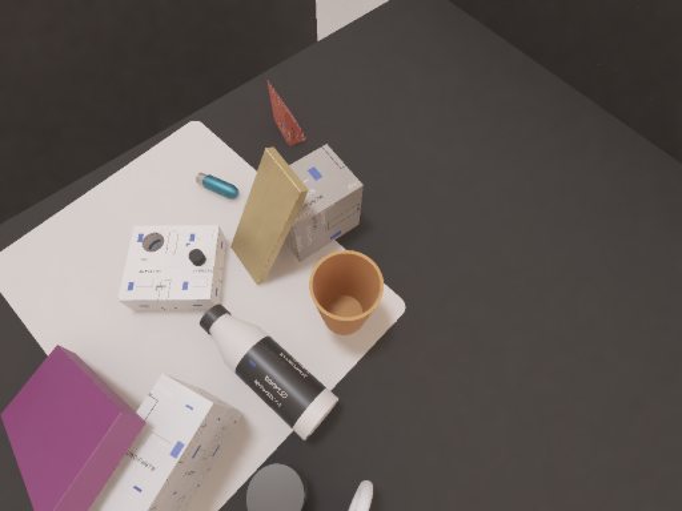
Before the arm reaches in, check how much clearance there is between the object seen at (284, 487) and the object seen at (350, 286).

12.6 cm

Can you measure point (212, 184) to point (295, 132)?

12.4 cm

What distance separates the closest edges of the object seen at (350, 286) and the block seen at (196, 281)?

11.1 cm

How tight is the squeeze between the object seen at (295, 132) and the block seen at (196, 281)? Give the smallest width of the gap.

15.4 cm

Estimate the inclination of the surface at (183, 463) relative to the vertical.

1°

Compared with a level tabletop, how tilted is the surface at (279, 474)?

0°

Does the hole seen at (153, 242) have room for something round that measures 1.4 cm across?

yep

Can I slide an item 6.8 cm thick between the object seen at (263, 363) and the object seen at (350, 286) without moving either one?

nope

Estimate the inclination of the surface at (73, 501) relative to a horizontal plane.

51°

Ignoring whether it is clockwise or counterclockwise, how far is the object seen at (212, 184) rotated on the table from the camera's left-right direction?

26°

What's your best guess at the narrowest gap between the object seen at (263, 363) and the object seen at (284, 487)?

2.3 cm

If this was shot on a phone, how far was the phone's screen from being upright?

66°

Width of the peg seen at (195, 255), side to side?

1.5 cm

